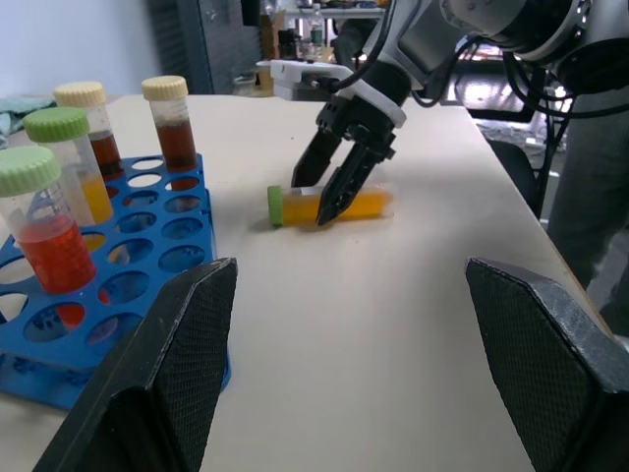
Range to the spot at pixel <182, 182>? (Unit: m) Maybe 0.331 meters.
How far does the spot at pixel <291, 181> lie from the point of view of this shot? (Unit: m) I'd say 0.414 meters.
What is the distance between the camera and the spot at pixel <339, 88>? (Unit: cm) About 29.8 centimeters from the camera.
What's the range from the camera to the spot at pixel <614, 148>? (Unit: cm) I'd say 76.0 centimeters.
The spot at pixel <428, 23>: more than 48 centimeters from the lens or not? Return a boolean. False
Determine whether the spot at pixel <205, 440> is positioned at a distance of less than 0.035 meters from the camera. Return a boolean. False
